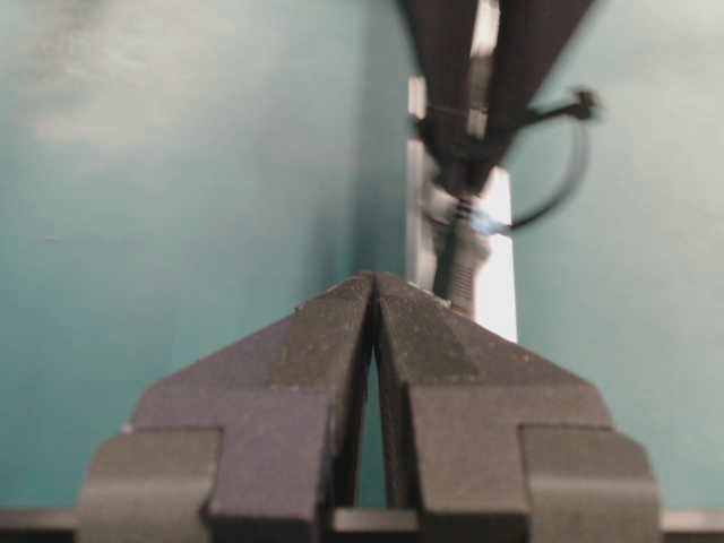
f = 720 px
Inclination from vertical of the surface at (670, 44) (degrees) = 90
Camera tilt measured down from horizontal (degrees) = 62
